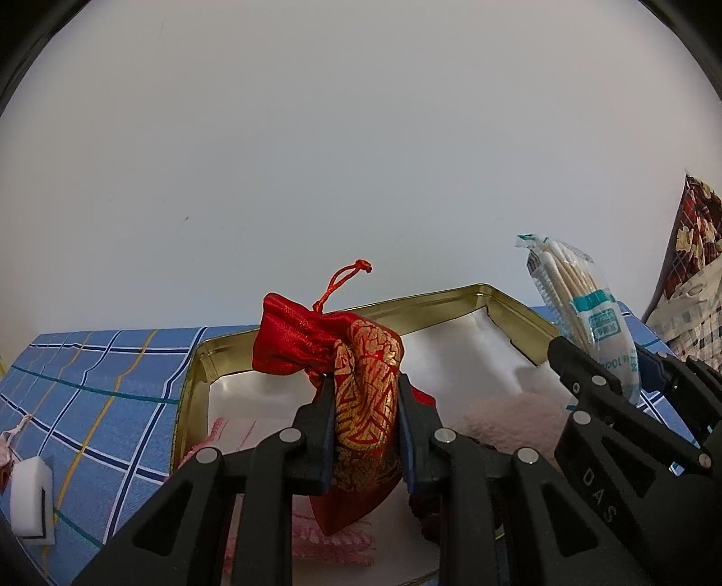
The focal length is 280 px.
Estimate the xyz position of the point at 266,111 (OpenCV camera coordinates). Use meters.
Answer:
(-0.083, -0.170, 0.182)

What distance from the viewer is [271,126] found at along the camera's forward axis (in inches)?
7.50

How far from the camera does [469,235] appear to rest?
25.7cm

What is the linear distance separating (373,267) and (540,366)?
181 mm

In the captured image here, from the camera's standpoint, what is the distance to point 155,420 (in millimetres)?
168

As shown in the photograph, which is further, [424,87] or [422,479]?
[424,87]

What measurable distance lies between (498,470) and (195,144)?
0.987 feet

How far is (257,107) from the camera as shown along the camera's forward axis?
17.9 cm

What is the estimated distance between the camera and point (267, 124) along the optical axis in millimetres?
189

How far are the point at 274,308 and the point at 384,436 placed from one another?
0.218 ft

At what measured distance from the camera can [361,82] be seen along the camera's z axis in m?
0.177

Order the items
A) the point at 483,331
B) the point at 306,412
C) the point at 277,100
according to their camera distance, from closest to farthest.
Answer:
the point at 306,412
the point at 277,100
the point at 483,331

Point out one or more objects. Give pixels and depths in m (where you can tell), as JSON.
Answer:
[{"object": "white foam block", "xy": [32, 501]}, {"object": "red drawstring pouch", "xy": [361, 383], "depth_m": 0.096}, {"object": "pale pink-striped fabric", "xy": [235, 433]}, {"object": "open gold tin", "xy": [190, 388], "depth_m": 0.147}, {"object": "pink fluffy cloth", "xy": [510, 419]}]

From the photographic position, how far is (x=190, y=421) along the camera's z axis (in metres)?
0.131

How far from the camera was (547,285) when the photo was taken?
0.125 metres

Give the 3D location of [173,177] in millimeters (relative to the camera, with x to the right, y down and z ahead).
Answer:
(-180, -126, 197)

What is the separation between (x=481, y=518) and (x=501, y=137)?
288mm

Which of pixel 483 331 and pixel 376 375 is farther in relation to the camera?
pixel 483 331
